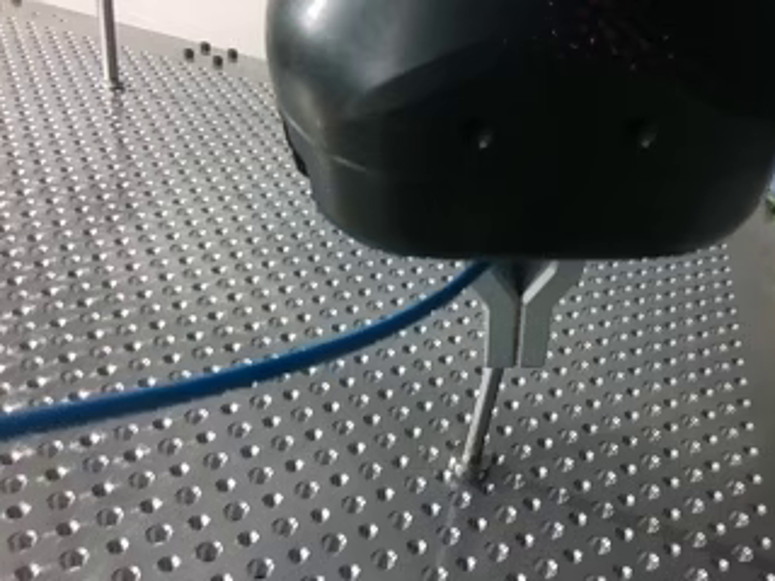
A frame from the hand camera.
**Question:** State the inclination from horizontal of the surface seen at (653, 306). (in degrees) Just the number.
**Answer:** 0

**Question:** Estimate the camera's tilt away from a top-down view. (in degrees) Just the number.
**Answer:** 58

